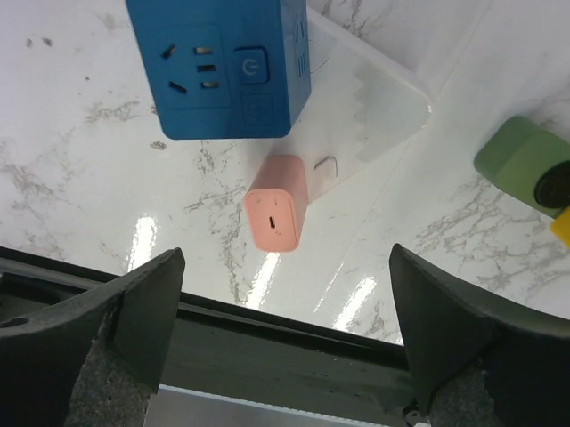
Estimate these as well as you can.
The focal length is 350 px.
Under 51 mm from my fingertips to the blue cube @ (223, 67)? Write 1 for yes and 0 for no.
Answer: 0
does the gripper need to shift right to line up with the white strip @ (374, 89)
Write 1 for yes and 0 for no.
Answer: 1
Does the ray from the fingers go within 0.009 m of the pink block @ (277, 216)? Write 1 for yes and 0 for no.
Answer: 0
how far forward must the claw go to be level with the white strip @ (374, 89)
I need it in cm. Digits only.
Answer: 8.7
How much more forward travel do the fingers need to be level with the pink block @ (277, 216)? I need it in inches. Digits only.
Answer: 1.5
